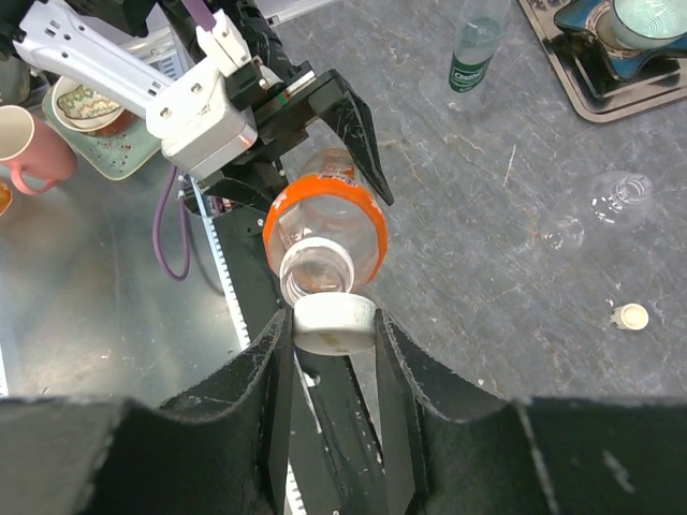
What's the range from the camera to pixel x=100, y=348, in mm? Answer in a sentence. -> The z-distance from the camera to pixel x=100, y=348 is 593 mm.
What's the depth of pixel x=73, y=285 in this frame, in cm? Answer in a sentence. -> The z-distance from the camera to pixel x=73, y=285 is 61.7 cm.
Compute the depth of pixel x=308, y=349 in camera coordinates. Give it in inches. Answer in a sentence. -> The camera sees pixel x=308, y=349 at a depth of 5.9 in.
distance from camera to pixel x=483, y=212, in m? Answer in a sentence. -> The range from the camera to pixel x=483, y=212 is 0.593 m.
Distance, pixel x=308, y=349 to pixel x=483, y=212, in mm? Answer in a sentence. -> The vector from pixel x=308, y=349 to pixel x=483, y=212 has a length of 501 mm.
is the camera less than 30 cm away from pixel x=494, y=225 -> no
